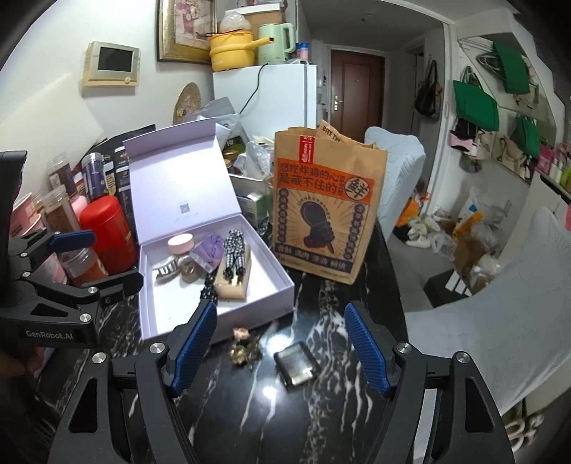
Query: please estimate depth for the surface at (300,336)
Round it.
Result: 12 inches
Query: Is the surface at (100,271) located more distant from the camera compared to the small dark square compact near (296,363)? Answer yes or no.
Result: yes
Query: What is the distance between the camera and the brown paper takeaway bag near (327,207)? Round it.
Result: 12 inches
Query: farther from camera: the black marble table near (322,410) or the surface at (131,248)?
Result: the surface at (131,248)
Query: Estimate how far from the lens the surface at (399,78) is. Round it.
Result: 87 inches
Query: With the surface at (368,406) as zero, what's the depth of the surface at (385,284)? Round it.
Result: 6 inches
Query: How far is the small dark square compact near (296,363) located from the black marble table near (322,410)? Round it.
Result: 3 inches
